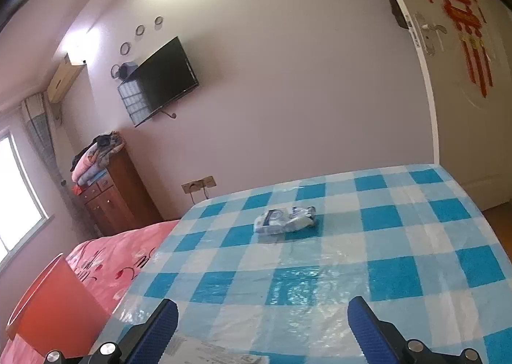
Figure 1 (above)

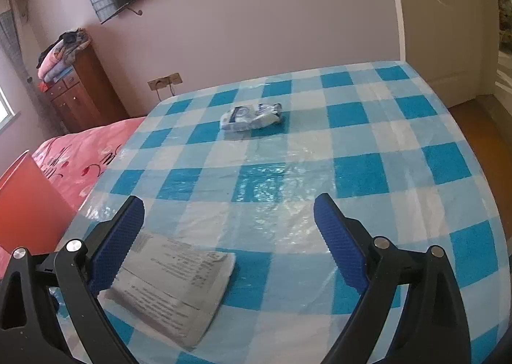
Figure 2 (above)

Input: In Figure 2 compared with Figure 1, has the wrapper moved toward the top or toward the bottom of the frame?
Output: toward the top
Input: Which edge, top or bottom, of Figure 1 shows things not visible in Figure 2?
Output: top
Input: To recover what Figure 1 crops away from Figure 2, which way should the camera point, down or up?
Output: down
